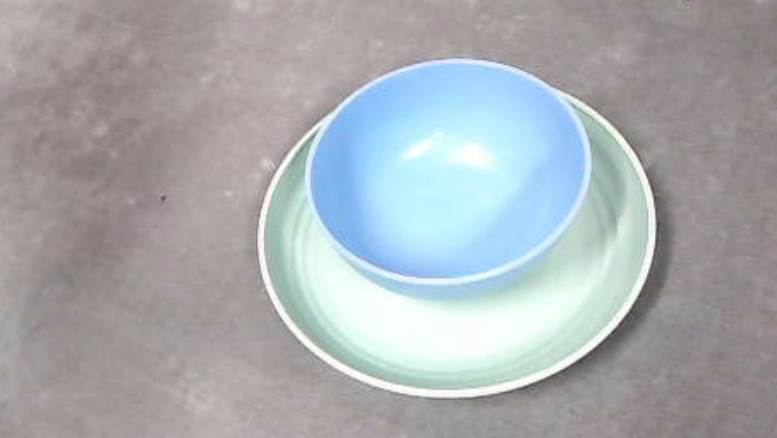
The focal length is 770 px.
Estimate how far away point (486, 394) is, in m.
0.353
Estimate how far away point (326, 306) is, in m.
0.417
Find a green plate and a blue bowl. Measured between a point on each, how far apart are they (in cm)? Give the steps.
Green plate: at (499, 340), depth: about 38.7 cm
Blue bowl: at (450, 167), depth: about 44.6 cm
Gap across the image: about 9.7 cm
Depth gap = 44.6 - 38.7 = 5.9 cm
Total distance = sqrt(gap across the image^2 + depth gap^2) = sqrt(9.7^2 + 5.9^2) = 11.4 cm
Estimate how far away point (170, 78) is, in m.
0.530
